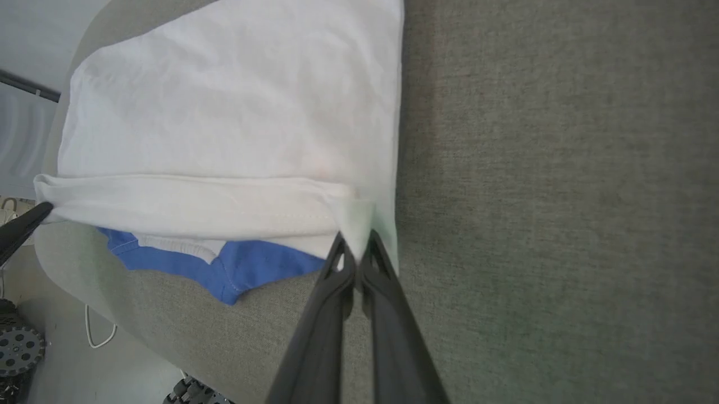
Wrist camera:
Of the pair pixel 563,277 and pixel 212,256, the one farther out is pixel 212,256.
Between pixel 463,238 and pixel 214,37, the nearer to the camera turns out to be pixel 463,238.
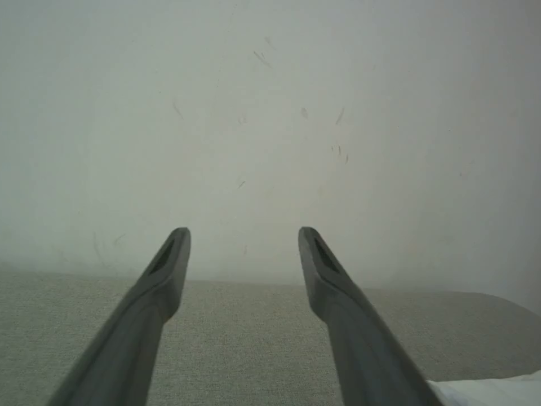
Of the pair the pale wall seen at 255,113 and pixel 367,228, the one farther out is pixel 367,228.
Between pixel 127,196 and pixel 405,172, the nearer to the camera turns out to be pixel 127,196.
